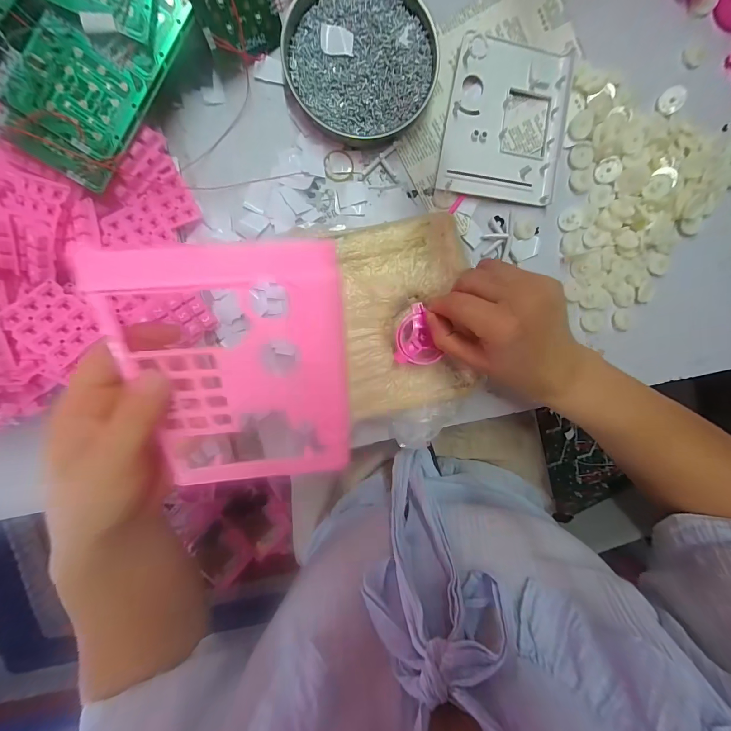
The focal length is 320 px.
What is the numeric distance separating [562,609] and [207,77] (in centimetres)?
50.4

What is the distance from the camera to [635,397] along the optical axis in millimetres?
252

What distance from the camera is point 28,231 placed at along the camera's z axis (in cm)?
24.1

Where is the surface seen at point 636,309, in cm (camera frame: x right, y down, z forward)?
(29.3, -6.1, 34.2)

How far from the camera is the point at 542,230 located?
328mm

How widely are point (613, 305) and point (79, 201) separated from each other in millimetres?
510

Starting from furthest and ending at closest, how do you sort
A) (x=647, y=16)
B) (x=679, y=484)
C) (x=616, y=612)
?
(x=647, y=16) → (x=679, y=484) → (x=616, y=612)

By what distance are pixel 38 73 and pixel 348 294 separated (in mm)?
272

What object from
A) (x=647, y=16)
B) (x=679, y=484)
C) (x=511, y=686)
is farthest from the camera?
(x=647, y=16)

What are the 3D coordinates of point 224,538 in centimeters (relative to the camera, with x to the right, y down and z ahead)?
(-41.4, 50.7, 92.6)

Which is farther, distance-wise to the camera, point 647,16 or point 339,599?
point 647,16

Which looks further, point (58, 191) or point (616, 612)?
point (58, 191)

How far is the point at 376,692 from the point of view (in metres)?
0.179

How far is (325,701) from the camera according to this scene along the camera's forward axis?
17.6 centimetres

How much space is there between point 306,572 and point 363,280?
0.849ft

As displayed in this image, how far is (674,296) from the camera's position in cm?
34.4

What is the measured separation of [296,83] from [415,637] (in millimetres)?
442

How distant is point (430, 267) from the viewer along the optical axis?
30.1 cm

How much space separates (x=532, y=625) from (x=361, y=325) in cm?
24.8

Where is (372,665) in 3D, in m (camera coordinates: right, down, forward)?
(0.004, 0.180, 0.189)

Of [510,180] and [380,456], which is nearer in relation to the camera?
[510,180]

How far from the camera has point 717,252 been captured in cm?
34.3

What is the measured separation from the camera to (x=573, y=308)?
0.342 metres
